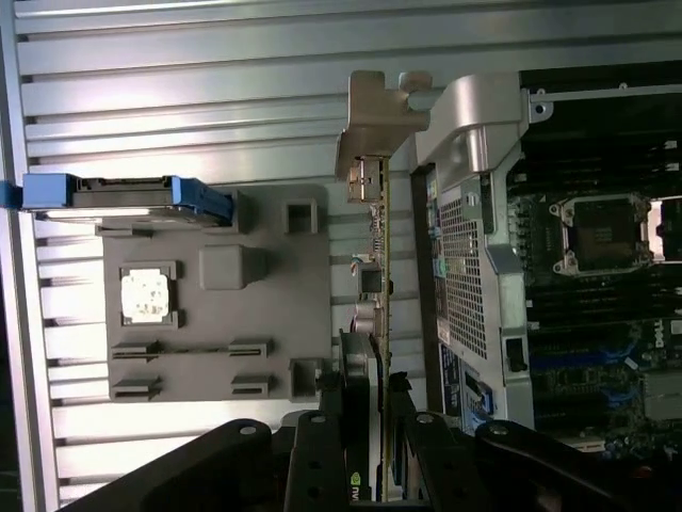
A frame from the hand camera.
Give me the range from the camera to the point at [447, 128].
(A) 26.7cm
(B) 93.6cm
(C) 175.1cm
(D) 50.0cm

(A)

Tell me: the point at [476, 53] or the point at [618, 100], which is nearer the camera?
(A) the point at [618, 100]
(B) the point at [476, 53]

(A)

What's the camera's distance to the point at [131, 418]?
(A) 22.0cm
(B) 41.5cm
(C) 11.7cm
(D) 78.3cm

(B)

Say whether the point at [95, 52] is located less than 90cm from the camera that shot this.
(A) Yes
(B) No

(A)

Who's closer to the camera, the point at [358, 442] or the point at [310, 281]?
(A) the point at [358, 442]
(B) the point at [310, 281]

(A)

